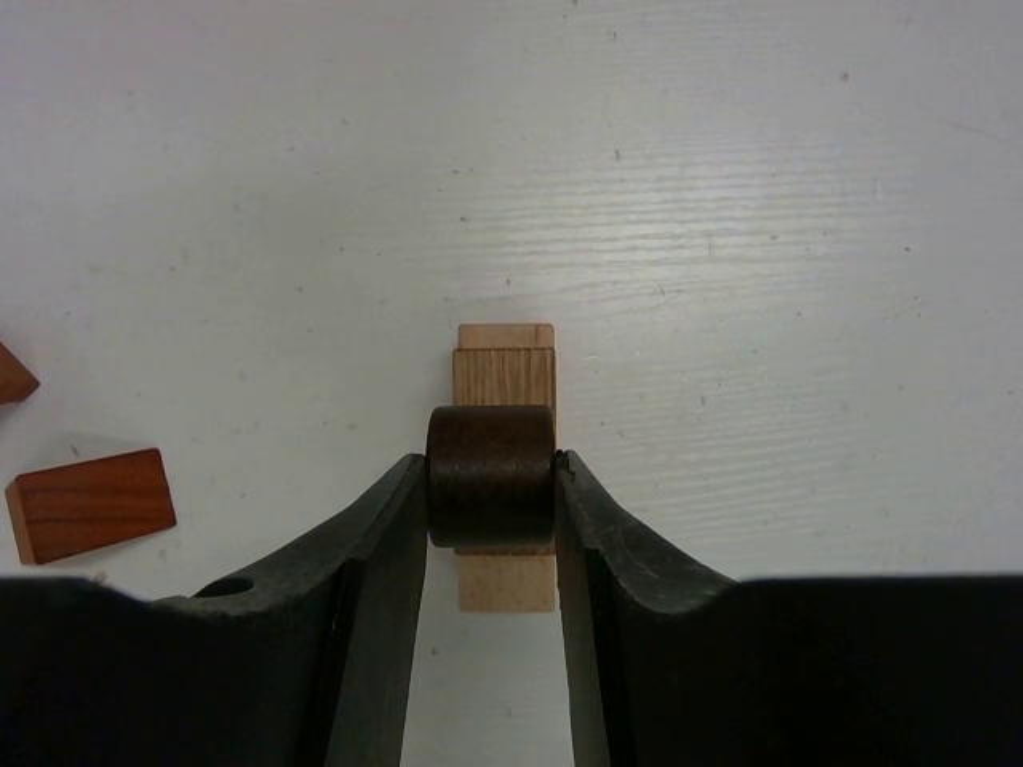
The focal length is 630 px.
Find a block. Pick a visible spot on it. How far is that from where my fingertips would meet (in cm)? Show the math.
Where the fingertips would meet: pixel (492, 469), depth ≈ 14.9 cm
Block: pixel (72, 510), depth ≈ 20.5 cm
Ahead = object depth − fingertip depth = 20.5 − 14.9 = 5.6 cm
Right of the fingertips ≈ -14.0 cm
Down from the fingertips ≈ 2.1 cm
Straight-line distance = √(ahead² + right² + down²) = √(5.6² + (-14.0)² + 2.1²) = 15.2 cm
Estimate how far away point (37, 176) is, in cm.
23.0
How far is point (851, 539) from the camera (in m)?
0.220
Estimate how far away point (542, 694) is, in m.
0.220
